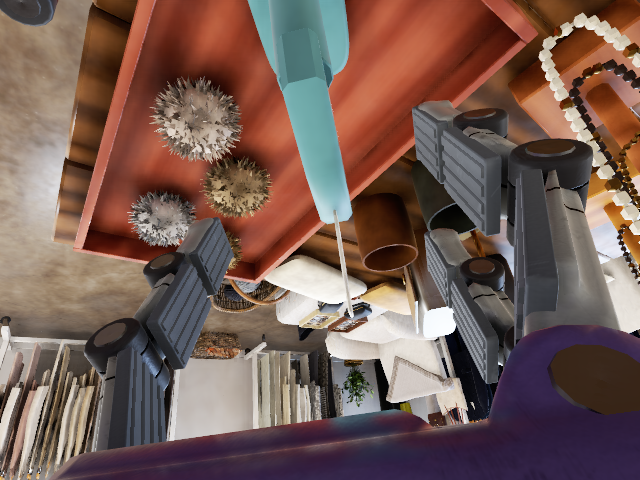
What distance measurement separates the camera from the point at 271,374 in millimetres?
4288

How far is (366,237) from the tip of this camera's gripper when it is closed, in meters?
0.362

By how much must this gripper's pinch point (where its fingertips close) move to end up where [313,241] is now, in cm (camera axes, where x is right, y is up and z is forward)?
(-1.1, -0.5, 47.0)

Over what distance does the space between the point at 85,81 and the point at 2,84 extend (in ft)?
5.220

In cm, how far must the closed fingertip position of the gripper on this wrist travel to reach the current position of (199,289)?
5.0

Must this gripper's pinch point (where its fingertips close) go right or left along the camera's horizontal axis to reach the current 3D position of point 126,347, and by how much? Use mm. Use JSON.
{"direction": "left", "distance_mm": 51}

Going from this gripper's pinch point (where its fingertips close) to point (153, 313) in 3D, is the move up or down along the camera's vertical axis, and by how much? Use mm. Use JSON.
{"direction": "down", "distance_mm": 23}

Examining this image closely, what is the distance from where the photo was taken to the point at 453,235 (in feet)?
0.509

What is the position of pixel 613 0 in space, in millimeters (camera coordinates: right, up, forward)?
(256, 209, 326)

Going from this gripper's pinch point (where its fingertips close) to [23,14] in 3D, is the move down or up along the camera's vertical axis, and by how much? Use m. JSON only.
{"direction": "up", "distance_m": 0.063}

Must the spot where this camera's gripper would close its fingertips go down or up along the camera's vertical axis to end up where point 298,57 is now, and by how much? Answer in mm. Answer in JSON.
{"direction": "up", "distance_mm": 89}

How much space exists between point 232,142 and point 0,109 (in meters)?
1.773

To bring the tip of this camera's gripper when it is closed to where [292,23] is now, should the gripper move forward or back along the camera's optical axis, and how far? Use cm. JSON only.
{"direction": "forward", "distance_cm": 5.8}

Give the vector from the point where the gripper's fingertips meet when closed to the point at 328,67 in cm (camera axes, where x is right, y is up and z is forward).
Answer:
(0.4, 9.2, 5.5)

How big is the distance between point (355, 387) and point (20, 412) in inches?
135.77

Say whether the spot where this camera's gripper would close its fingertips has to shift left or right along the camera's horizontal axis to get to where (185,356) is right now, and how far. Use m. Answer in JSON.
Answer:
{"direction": "left", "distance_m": 0.041}

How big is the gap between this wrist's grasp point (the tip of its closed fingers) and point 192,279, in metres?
0.051

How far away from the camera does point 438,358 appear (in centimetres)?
329.9

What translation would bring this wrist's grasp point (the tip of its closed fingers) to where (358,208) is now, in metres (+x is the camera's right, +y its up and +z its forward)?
(0.055, 0.043, 0.387)

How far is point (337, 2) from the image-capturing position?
0.276 m
